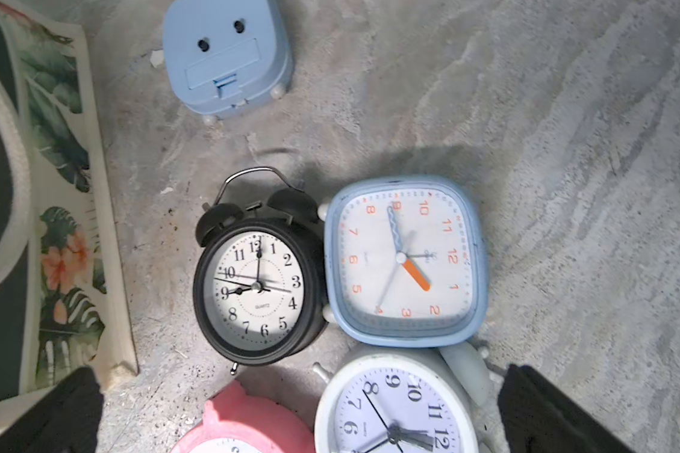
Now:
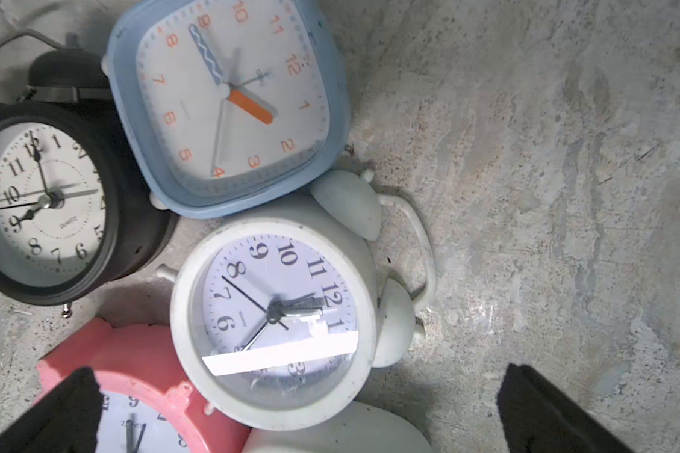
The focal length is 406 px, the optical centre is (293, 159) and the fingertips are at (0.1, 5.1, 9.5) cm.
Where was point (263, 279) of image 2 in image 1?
[388, 404]
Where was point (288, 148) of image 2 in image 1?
[434, 312]
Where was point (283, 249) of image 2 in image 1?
[412, 387]
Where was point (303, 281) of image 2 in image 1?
[421, 418]
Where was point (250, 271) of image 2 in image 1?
[381, 393]
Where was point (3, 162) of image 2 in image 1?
[232, 248]
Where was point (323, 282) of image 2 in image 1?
[437, 425]
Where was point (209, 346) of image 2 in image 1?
[334, 441]
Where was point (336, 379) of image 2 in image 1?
out of view
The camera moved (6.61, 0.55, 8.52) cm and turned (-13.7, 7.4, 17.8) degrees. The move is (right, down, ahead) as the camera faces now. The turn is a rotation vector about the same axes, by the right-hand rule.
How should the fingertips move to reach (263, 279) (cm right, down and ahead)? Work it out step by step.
In image 1: (388, 404)
Lens distortion: small
With the camera's turn undone = (388, 404) rotated by (13.7, -7.4, -17.8) degrees = (376, 256)
Parallax in x = 376 − 263 = 113 px
Pixels from centre = 376 − 293 = 83 px
Depth = (focal length × move right − pixels from centre × move ahead) ÷ parallax = (406 × 6.61 − 83 × 8.52) ÷ 113 = (2683.66 − 707.16) ÷ 113 = 1976.5 ÷ 113 = 17.5 cm
Right of the camera ≈ -1.3 cm
Down from the camera ≈ 4.8 cm
From the fingertips = (right, down, depth) − fingertips = (-1.3, 4.8, 17.5) − (0.1, 5.1, 9.5) = (-1.4, -0.3, 8.0) cm
Between the fingers? no
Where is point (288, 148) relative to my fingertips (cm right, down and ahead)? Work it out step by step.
In image 1: (434, 312)
Lens distortion: small
With the camera's turn undone = (434, 312) rotated by (13.7, -7.4, -17.8) degrees = (395, 169)
Parallax in x = 395 − 288 = 107 px
Pixels from centre = 395 − 293 = 102 px
Depth = (focal length × move right − pixels from centre × move ahead) ÷ parallax = (406 × 6.61 − 102 × 8.52) ÷ 107 = (2683.66 − 869.04) ÷ 107 = 1814.62 ÷ 107 = 17.0 cm
Right of the camera = (x − centre x) × depth ÷ focal length = (288 − 293) × 17.0 ÷ 406 = -0.2 cm
Down from the camera = (y − centre y) × depth ÷ focal length = (148 − 159) × 17.0 ÷ 406 = -0.5 cm
From the fingertips = (right, down, depth) − fingertips = (-0.2, -0.5, 17.0) − (0.1, 5.1, 9.5) = (-0.3, -5.6, 7.5) cm
Between the fingers? no
